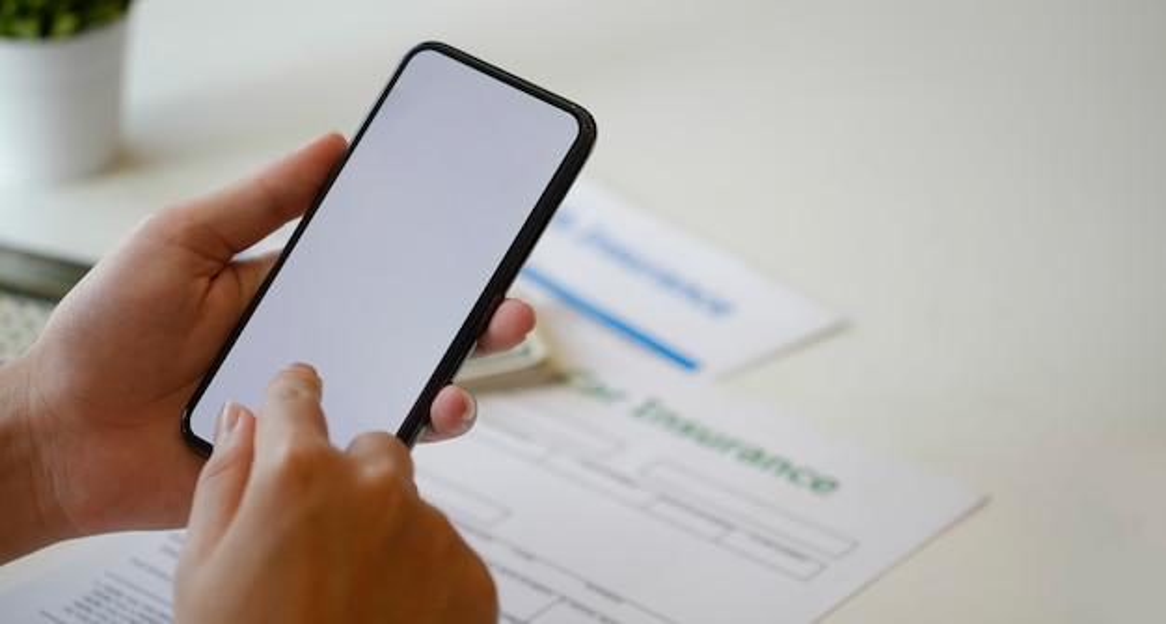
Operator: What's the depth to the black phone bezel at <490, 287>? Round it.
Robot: Close to 89 centimetres.
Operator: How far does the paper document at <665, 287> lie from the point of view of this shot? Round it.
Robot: Somewhere near 109 centimetres.
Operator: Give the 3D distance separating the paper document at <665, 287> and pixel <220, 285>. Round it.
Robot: Somewhere around 24 centimetres.
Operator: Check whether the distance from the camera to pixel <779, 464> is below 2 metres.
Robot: Yes.
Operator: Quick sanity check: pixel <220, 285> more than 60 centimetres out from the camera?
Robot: Yes.
